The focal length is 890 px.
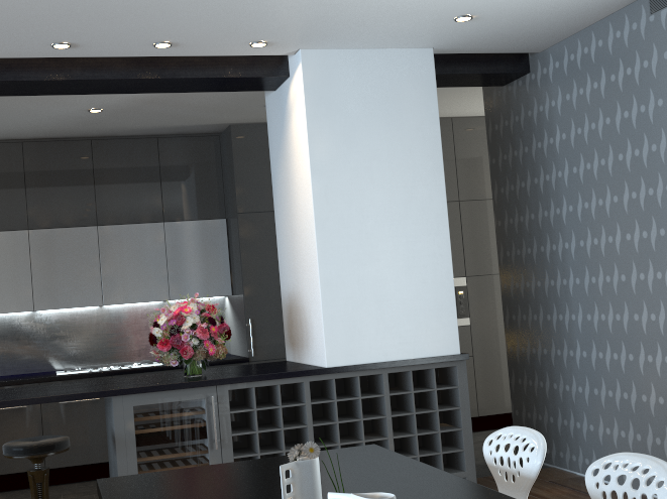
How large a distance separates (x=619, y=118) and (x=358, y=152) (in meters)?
1.63

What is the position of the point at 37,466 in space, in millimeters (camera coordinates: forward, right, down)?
(5066, -1710, 1256)

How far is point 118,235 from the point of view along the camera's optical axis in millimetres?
7977

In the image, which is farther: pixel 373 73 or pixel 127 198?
pixel 127 198

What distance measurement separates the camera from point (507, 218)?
7088 mm

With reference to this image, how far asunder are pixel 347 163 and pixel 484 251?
3138 millimetres

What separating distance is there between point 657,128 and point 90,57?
3495 mm

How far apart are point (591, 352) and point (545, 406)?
78 centimetres

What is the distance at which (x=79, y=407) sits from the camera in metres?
7.36

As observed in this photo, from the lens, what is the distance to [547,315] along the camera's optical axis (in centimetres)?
662

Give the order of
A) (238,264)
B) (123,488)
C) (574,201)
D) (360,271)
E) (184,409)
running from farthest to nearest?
(238,264) > (574,201) > (360,271) > (184,409) > (123,488)

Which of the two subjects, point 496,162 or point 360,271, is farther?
point 496,162

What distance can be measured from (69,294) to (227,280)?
144cm

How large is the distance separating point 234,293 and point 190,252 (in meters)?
0.56

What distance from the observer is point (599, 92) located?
5867 millimetres

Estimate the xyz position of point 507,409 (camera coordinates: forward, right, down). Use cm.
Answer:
(857, 164, 152)

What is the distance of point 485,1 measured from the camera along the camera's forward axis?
520 cm

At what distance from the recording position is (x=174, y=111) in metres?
7.26

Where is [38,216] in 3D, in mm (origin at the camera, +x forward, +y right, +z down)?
(7773, -2605, -295)

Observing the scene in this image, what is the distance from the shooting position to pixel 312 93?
581cm

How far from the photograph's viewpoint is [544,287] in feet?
21.8

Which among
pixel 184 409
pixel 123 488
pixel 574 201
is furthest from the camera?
pixel 574 201
